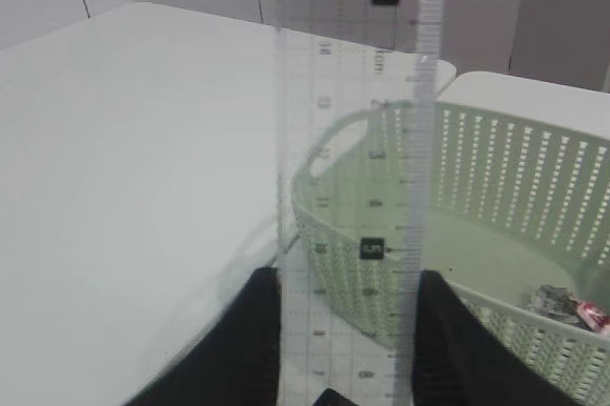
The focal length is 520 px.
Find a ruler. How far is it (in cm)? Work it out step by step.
Pixel: (338, 83)
Edges: (279, 199), (426, 199)
Apparent span = 426 - 279 = 147 px
Actual span ≈ 3.1 cm
Depth = focal length × actual span / apparent span = 520 × 3.1 / 147 = 11.0 cm
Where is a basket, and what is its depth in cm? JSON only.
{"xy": [539, 204], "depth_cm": 36.3}
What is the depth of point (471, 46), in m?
1.664
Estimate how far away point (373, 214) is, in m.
0.107
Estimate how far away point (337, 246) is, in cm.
11.0
